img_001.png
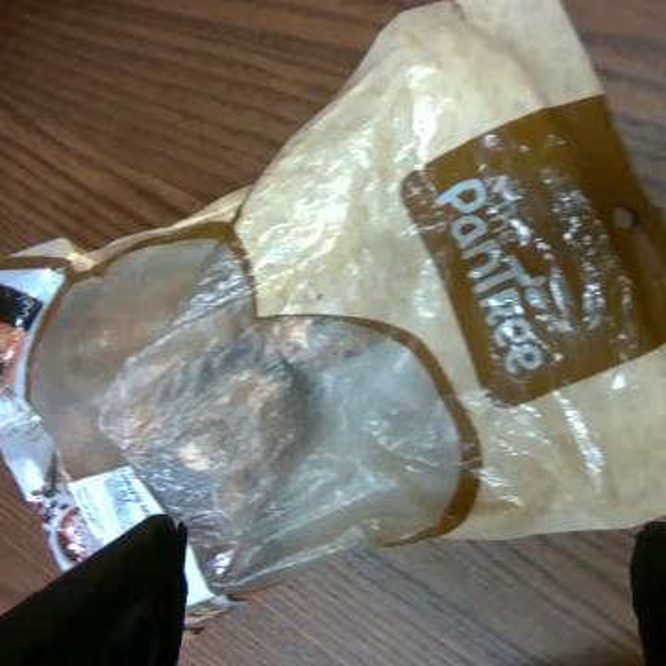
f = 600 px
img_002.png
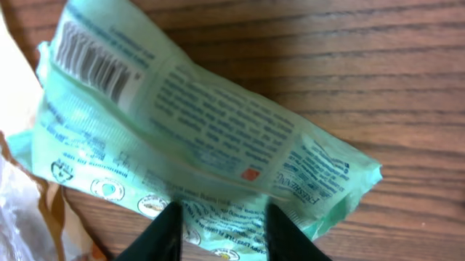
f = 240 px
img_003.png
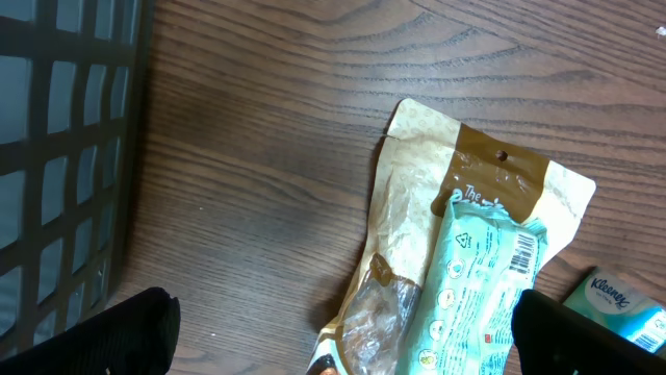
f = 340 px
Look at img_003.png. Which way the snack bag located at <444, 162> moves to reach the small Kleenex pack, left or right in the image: right.
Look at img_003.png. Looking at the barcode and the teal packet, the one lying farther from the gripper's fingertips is the barcode.
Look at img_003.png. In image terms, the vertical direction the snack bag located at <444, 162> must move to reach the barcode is down.
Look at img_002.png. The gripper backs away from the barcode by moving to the right.
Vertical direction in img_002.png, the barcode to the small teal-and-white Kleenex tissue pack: down.
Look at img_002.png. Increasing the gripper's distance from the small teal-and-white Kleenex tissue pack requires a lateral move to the right.
